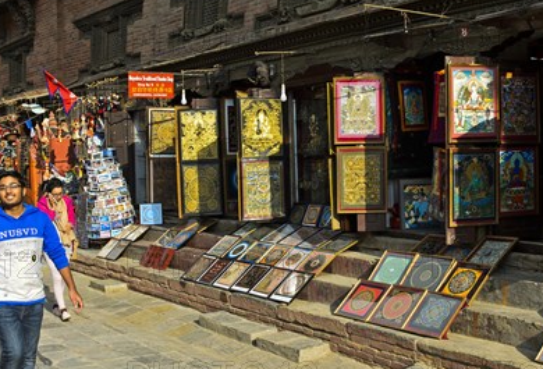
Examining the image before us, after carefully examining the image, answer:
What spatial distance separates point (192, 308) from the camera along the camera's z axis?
10.8 meters

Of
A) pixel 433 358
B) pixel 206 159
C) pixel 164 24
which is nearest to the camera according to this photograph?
pixel 433 358

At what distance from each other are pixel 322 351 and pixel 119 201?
26.1ft

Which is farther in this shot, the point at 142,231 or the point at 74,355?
the point at 142,231

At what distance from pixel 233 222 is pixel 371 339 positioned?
5.19 metres

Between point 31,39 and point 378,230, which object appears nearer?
point 378,230

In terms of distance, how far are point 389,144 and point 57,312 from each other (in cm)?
544

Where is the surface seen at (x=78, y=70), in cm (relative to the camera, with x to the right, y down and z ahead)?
(-493, -292, 1834)

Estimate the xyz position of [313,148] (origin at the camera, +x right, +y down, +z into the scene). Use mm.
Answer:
(717, -611, 12162)

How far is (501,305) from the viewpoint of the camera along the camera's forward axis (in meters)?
7.31

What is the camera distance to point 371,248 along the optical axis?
9605mm

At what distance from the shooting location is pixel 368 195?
9507 millimetres

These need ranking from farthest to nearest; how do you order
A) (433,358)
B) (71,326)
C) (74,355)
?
1. (71,326)
2. (74,355)
3. (433,358)

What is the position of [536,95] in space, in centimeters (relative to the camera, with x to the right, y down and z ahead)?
(309, -104, 841)

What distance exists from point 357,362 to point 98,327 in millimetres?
3932

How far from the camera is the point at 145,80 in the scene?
1315 centimetres

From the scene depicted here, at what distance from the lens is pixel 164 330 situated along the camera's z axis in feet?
32.2

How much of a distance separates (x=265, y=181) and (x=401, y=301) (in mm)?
4156

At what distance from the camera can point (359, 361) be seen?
7696 mm

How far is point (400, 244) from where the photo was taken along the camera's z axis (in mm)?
9235

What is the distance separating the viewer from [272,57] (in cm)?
1183

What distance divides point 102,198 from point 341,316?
7894 mm
